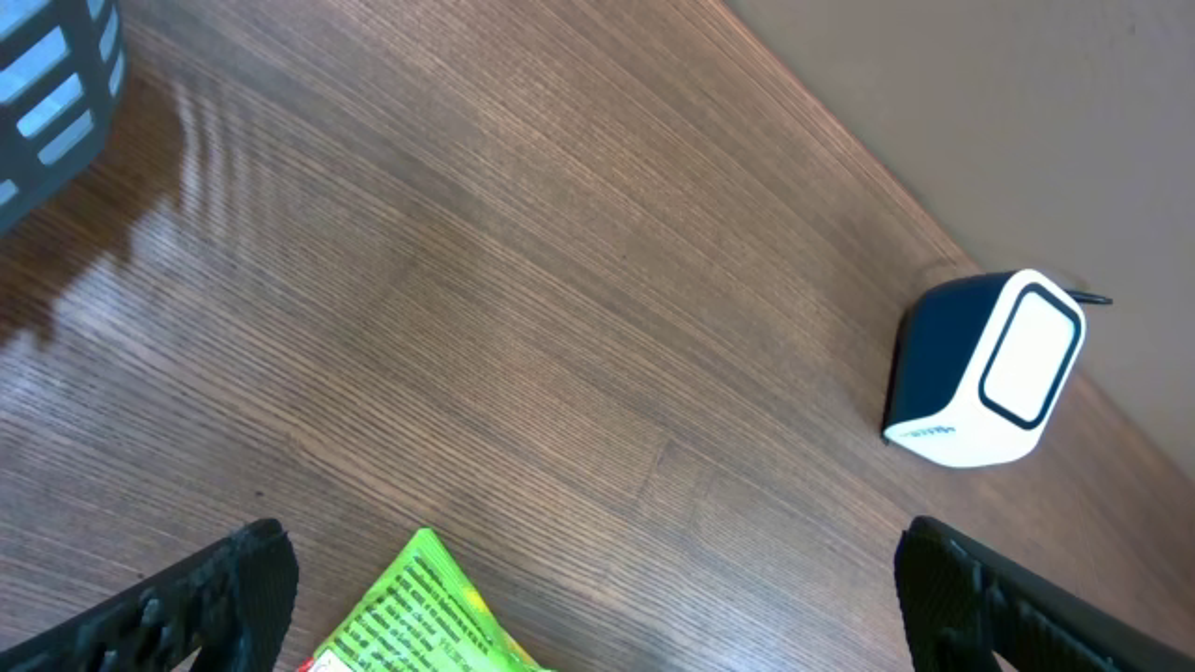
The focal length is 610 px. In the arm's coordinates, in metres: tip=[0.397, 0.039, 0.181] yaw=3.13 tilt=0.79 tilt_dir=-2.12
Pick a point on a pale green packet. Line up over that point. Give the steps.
Pale green packet: pixel (421, 626)
Where the gripper would land: (391, 492)
Error right in the picture ≈ 0.010 m
Error up in the picture ≈ -0.049 m
Picture right, in the arm's axes = (cos(yaw), sin(yaw)) = (cos(3.13), sin(3.13)) = (-1.000, 0.012)
Picture up, in the arm's axes = (-sin(yaw), cos(yaw)) = (-0.012, -1.000)
Move = error right · picture right + error up · picture up = 0.010 · (-1.000, 0.012) + (-0.049) · (-0.012, -1.000) = (-0.009, 0.049) m
Target = tip + move = (0.397, 0.039) + (-0.009, 0.049) = (0.388, 0.088) m
Length of the move = √((-0.009)² + 0.049²) = 0.050 m
Lined up before moving (within 0.02 m)? 0.050 ≥ 0.02, so no
